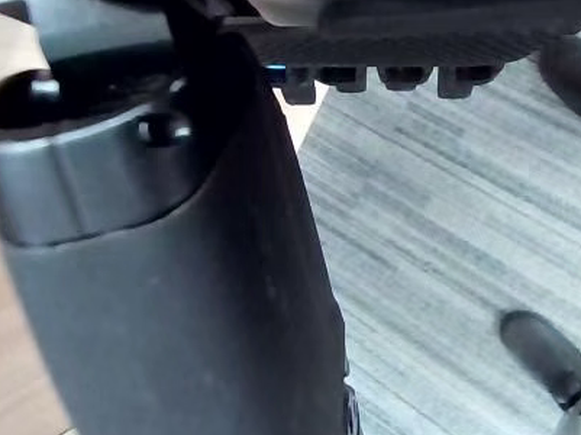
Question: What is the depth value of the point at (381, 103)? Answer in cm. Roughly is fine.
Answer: 57

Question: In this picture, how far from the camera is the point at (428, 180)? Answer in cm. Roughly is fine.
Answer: 56

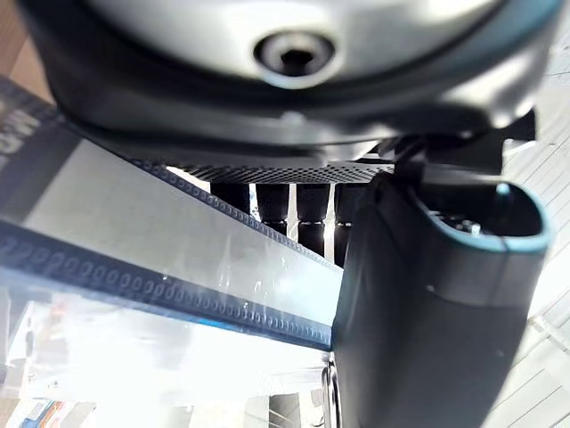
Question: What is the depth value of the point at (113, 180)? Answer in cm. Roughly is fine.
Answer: 6

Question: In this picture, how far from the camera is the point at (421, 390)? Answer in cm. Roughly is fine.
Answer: 6

